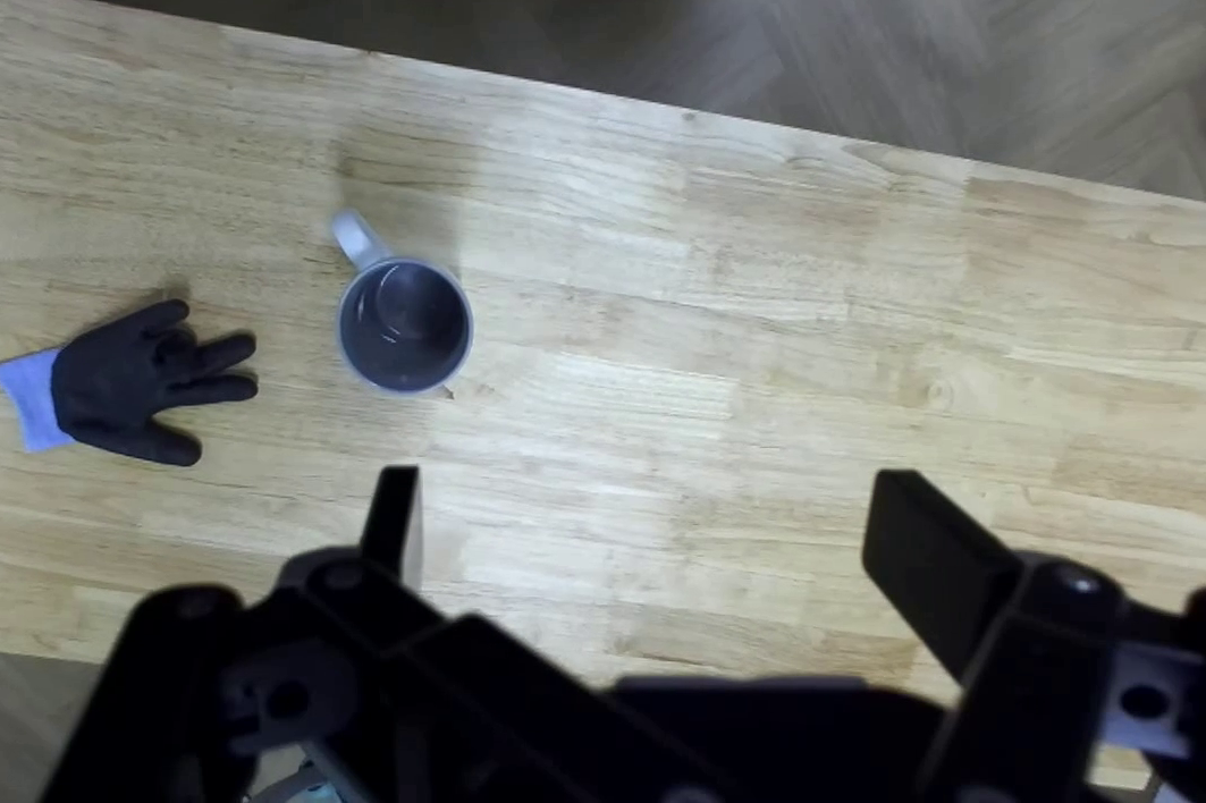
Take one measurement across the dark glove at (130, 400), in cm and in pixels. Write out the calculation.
True size ≈ 19.0 cm
Endpoints: (23, 442), (253, 353)
Size in the image = √((253 − 23)² + (442 − 353)²) = 247 px
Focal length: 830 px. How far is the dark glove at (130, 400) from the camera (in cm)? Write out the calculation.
Distance = focal length × true size / size in the image = 830 × 19.0 / 247 = 63.8 cm
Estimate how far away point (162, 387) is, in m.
0.616
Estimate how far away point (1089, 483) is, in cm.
68.8
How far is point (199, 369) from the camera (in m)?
0.616
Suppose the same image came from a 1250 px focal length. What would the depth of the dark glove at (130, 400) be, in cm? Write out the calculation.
Distance = focal length × true size / size in the image = 1250 × 19.0 / 247 = 96.2 cm
